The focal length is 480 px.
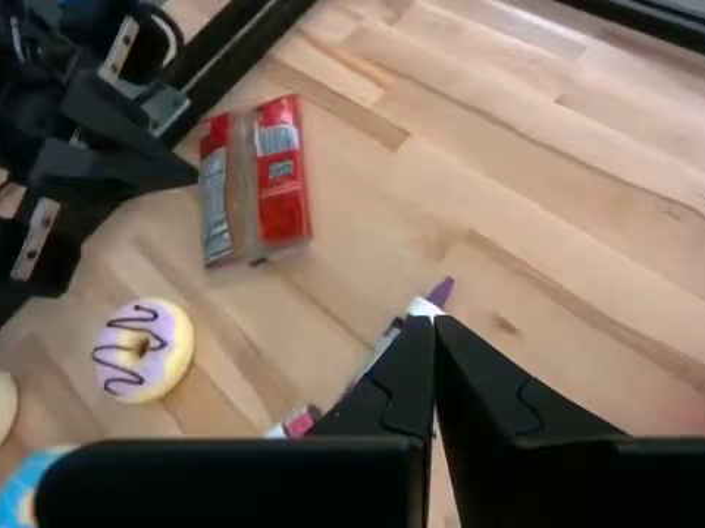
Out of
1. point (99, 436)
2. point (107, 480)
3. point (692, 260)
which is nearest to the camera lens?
point (107, 480)

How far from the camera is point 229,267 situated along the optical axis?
0.423 metres

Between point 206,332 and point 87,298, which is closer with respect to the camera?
point 206,332

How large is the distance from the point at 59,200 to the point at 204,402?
0.183 metres

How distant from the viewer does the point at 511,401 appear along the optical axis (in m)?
0.065

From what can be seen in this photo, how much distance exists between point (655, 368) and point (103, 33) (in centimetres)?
40.0

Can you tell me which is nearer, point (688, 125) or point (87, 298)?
point (688, 125)

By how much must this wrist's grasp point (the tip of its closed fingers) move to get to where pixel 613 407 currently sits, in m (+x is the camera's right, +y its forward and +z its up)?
(0.145, 0.181, -0.073)

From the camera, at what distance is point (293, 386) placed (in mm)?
364

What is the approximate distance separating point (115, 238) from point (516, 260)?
37.3cm

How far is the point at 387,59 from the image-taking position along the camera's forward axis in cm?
45.5

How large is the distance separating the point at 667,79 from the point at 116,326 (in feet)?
1.586

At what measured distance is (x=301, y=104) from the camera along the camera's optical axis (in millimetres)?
467

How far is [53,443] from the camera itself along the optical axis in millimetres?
412

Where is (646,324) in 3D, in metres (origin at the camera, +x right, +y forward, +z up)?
(0.195, 0.299, -0.041)

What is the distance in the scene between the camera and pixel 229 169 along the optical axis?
435 mm

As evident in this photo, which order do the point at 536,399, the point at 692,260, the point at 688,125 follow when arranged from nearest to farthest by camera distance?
the point at 536,399, the point at 692,260, the point at 688,125

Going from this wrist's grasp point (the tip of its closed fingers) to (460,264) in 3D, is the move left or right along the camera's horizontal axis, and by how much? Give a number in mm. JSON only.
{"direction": "right", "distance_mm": 62}

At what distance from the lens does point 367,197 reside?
405 millimetres

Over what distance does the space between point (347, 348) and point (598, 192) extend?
222 mm

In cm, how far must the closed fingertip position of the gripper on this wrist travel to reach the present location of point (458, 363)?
2.9

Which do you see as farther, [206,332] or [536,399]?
[206,332]

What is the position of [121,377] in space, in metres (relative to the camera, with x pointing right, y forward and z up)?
(-0.175, 0.380, -0.087)

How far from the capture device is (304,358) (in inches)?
14.56

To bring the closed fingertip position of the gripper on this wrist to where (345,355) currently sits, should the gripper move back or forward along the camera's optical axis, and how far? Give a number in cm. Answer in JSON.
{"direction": "forward", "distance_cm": 25.2}

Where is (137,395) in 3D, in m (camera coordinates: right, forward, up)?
(-0.162, 0.376, -0.099)

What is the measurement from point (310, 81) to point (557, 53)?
23.2 cm
